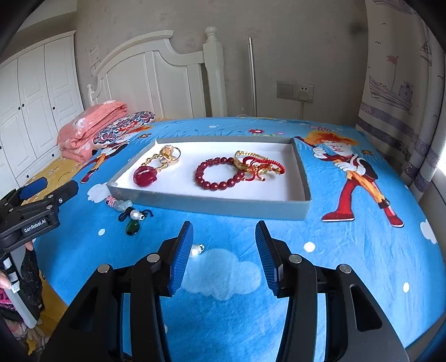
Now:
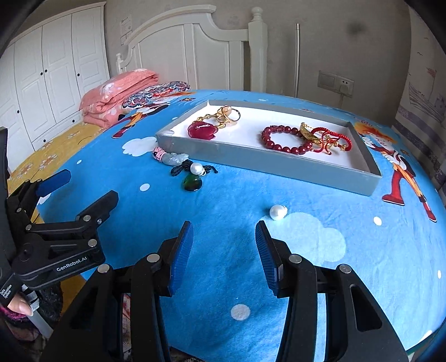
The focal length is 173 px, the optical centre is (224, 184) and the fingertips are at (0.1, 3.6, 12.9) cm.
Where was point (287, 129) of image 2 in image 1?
[223, 161]
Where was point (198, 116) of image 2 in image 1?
[147, 157]
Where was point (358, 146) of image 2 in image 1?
[297, 165]
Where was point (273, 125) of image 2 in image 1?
[209, 159]
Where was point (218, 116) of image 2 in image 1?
[161, 157]
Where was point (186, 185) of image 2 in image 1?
[128, 230]
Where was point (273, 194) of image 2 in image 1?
[195, 233]
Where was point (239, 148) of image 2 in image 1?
[164, 195]
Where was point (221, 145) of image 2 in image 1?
[153, 192]
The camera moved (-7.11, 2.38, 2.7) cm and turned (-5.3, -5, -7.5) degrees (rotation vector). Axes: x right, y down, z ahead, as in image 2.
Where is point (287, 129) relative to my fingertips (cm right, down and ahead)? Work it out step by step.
Same point in image 1: (223, 161)
Lens distortion: too large to triangulate
Depth by eye ≈ 25.4 cm
Right of the camera ≈ 10.1 cm
Down from the camera ≈ -8.7 cm
From the fingertips = (right, down, depth) - fingertips = (10.1, -8.7, 25.4) - (0.1, 3.6, 12.9) = (10.0, -12.3, 12.5) cm
Would closing now pinch that exact spot? no
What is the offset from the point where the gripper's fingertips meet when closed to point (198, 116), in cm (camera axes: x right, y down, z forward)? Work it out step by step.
Same point in image 1: (147, 157)
Lens distortion: too large to triangulate
Depth by eye ≈ 30.5 cm
Right of the camera ≈ -4.8 cm
Down from the camera ≈ -12.8 cm
From the fingertips = (right, down, depth) - fingertips = (-4.8, -12.8, 30.5) - (0.1, 3.6, 12.9) = (-4.9, -16.4, 17.6) cm
Would closing now pinch that exact spot? no
